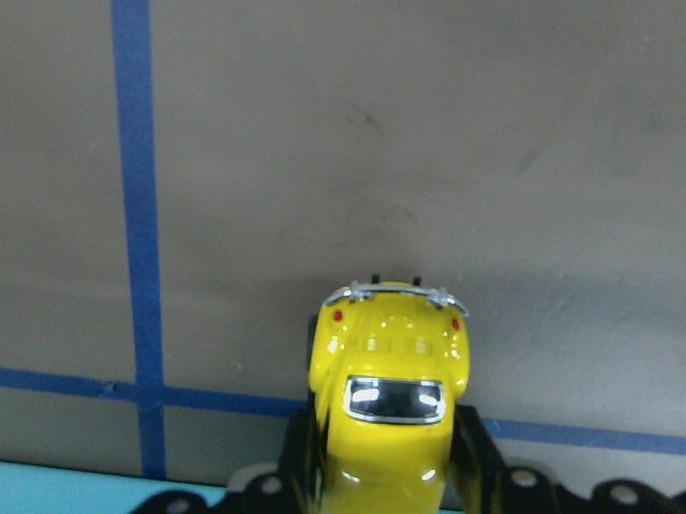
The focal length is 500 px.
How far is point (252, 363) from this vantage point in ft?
0.61

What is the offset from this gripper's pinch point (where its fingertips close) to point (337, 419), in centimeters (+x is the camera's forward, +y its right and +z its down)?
(-2.5, -1.4, -1.5)

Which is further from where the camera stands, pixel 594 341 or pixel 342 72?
pixel 594 341

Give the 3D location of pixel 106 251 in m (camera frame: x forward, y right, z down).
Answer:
(0.165, -0.081, -0.001)

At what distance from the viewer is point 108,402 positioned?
196 mm

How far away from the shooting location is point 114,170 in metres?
0.15

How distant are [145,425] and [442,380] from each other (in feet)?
0.43

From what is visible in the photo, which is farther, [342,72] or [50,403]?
[50,403]

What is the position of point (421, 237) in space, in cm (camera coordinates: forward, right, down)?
(16.2, 2.4, -0.5)

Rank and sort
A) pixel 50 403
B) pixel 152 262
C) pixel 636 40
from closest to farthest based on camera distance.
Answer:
pixel 636 40
pixel 152 262
pixel 50 403

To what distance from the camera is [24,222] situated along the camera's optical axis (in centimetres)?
16.0

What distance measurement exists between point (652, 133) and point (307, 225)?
108mm

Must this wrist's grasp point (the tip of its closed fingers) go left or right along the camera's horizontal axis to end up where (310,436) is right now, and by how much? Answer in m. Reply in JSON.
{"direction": "left", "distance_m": 0.022}

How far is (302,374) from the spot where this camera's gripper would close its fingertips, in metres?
0.04

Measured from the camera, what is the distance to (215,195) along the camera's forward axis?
15.6 cm

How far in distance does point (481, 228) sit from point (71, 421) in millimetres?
179

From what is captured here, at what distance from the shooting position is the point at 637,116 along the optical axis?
0.14 meters

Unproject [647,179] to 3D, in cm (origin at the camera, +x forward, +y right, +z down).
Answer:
(15.3, 9.2, -2.3)

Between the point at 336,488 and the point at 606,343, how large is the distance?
11.2 cm

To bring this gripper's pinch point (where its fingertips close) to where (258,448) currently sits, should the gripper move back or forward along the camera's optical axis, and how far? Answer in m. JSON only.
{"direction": "forward", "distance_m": 0.047}

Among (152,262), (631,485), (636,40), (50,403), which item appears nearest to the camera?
(631,485)

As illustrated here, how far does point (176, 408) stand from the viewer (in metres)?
0.20

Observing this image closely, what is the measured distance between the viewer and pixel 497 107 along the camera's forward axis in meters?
0.14

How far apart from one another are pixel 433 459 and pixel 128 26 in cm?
14.4

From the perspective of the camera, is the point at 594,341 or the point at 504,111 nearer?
the point at 504,111

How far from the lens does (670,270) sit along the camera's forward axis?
168 mm

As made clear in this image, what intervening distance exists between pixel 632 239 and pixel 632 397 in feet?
0.23
